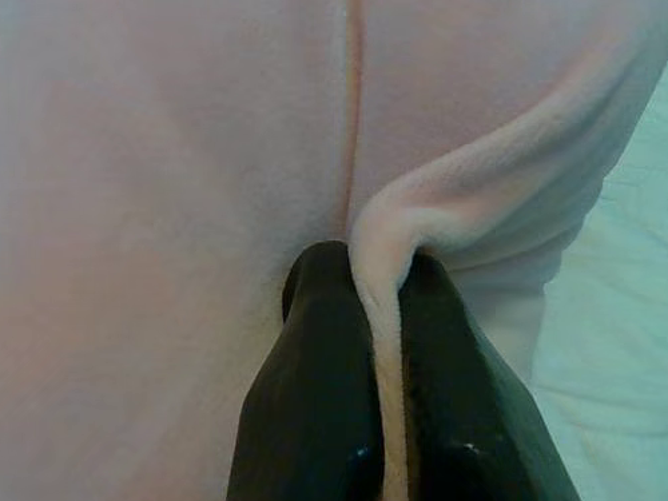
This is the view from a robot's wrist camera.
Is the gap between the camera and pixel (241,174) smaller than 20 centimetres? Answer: Yes.
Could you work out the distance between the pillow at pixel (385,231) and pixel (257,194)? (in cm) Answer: Estimated: 3.1 centimetres.
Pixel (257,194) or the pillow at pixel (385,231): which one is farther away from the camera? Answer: Pixel (257,194), it's more distant.
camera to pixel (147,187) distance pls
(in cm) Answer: Looks like 9.4 centimetres.
